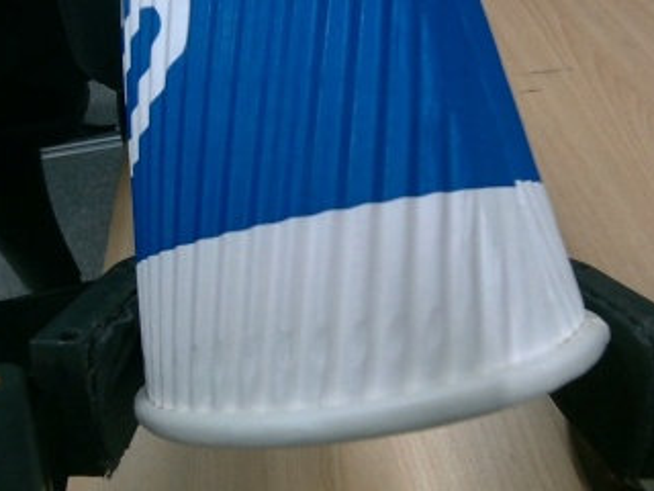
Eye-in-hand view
camera-to-table at 652,123 minus camera-to-paper cup at 336,205? I need it in mm. A rough figure will do.

246mm

Along the viewing direction, how far away is point 640,457? I need it in mm. A rough figure will do.

66mm

Estimate depth: point 68,266. I need it in mm. A rough figure will do.

465mm

Find the distance between point 571,221 and the camera. I need it in mm. A rough figure will do.

255mm

Distance of point 648,428 from the lens? I need it in mm. A rough figure will do.

65mm

In this picture, how far from the camera is point 137,91? I need it in mm. A rough figure will do.

63mm

